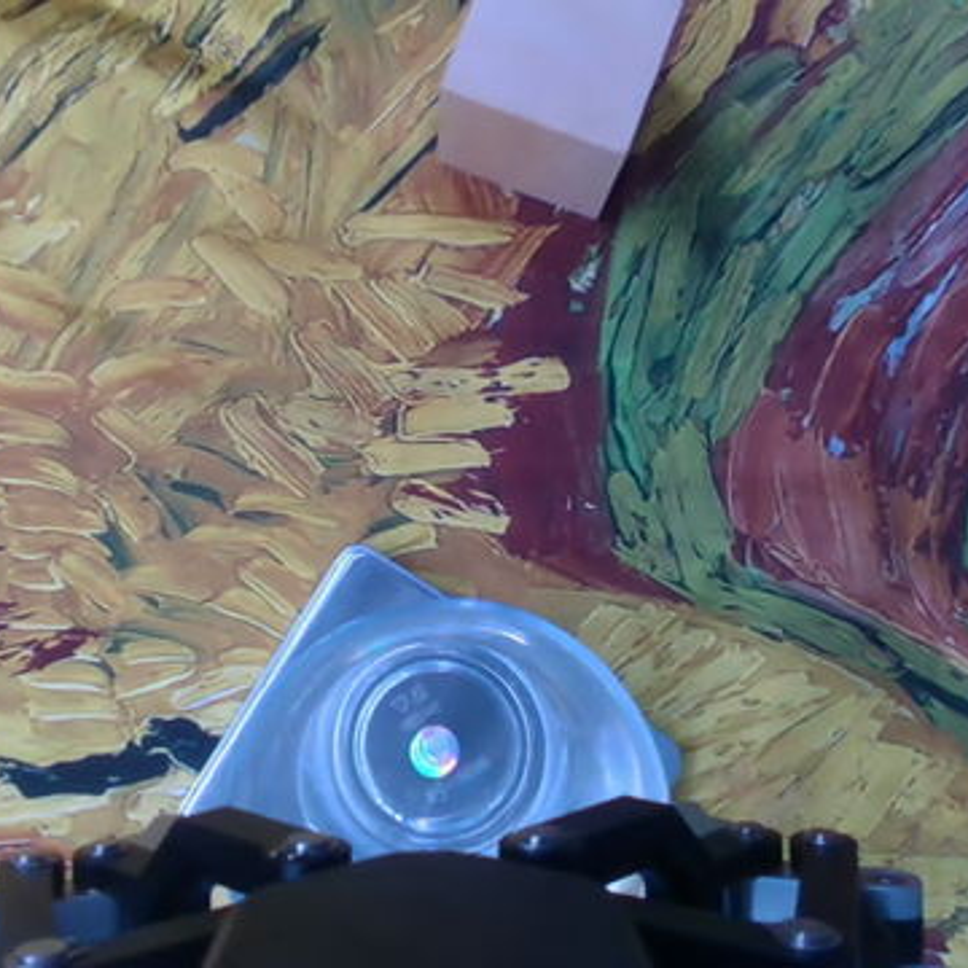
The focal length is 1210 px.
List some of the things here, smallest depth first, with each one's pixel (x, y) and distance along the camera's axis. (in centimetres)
1. pink wooden block: [547, 100], 35.4 cm
2. clear plastic container: [399, 713], 38.3 cm

